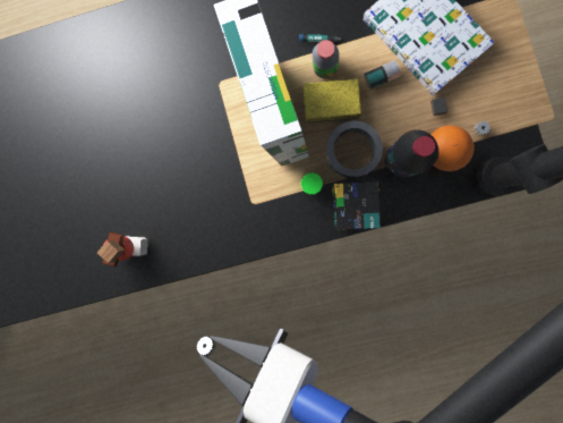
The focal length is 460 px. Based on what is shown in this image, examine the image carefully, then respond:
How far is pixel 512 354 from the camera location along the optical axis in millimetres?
435

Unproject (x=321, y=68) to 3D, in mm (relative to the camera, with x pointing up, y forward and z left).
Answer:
(260, 828, -72)

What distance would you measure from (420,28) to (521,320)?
1251mm

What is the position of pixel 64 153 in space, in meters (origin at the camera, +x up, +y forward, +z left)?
(0.118, 0.938, 0.442)

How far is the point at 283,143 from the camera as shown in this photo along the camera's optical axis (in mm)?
644

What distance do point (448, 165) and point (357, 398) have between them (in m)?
1.189

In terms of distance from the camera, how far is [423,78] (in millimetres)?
848

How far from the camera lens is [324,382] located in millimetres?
1732

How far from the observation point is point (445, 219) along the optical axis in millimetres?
1689

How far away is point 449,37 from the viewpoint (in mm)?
837

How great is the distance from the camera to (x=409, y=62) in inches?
33.33

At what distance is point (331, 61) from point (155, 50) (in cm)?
36.5

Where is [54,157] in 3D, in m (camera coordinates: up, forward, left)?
(0.111, 0.940, 0.461)

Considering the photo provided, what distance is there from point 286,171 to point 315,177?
6.6 cm

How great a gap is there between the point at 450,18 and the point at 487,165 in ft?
0.915

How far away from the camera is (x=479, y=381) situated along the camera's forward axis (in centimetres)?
45.1

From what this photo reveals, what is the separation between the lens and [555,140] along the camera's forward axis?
165.1 cm

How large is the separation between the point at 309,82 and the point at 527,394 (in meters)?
0.645
